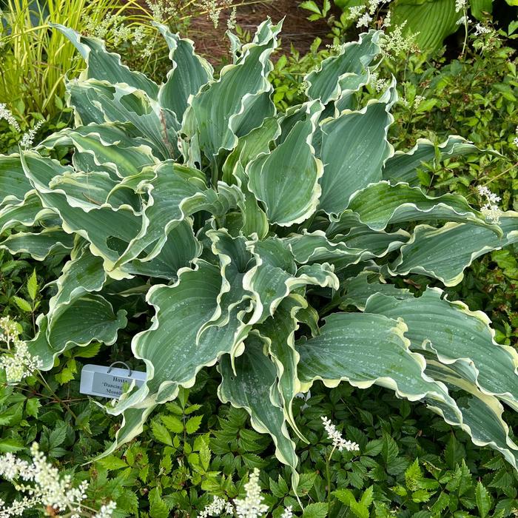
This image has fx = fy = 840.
Give me the range from the camera to the white plant tag @ column 108, row 379. Report lengths in mm. No need to be exact. Tell me briefly.
Answer:
1079 millimeters from the camera.
Report the point-to-point distance between the variegated hosta leaf @ column 404, row 208 and the serrated green leaf @ column 32, row 286. Report lengths in mm. No need to be exact. Tell me briefly.
Answer:
Estimated: 487 millimeters.
Give the depth of the variegated hosta leaf @ column 404, row 208 relative to the camera. Report lengths in mm. No need to be exact. Tell me briefly.
Answer:
I'd say 1043 millimeters.
